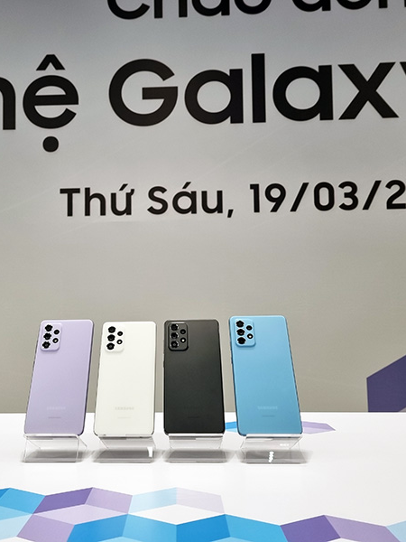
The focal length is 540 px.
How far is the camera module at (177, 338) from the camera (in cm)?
74.0
